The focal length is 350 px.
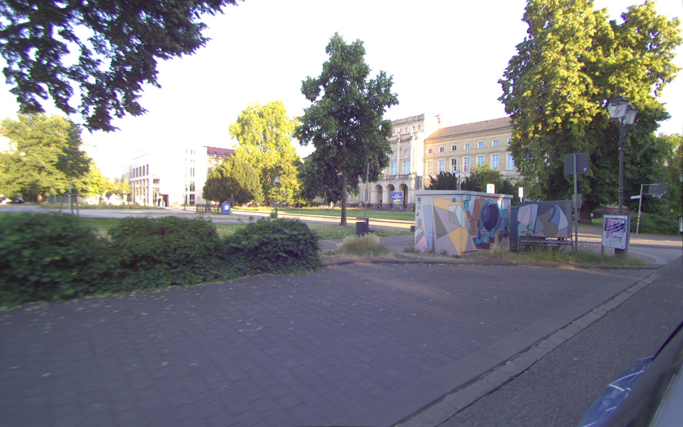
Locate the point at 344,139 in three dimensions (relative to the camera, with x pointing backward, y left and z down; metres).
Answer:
(-18.02, -0.38, -3.44)

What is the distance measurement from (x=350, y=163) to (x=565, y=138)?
23852 millimetres

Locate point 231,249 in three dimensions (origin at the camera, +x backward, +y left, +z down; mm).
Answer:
(-6967, 2084, 768)

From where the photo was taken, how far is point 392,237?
45.5 ft

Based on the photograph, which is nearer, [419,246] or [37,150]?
[419,246]

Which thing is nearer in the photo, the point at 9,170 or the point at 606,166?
the point at 606,166

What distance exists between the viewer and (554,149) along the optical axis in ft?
102

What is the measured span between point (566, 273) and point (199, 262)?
7635 mm

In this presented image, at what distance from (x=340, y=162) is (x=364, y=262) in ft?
37.6

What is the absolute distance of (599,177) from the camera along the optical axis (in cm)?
3069

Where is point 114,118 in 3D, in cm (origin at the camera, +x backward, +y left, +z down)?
(-1120, 706, -278)

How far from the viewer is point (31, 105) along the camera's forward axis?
10.2m

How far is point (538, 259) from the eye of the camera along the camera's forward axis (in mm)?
9094

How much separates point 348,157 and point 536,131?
2327 centimetres

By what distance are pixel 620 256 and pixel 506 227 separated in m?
2.85

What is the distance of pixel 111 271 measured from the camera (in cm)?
535

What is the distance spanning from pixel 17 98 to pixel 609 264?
16241mm

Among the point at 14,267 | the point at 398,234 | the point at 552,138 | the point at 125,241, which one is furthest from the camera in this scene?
the point at 552,138

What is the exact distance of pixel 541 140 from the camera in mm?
30773

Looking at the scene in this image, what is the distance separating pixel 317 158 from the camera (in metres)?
17.5

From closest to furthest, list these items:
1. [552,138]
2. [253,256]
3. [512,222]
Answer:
[253,256] < [512,222] < [552,138]

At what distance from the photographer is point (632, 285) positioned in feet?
23.0

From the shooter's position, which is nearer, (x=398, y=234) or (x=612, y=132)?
(x=398, y=234)
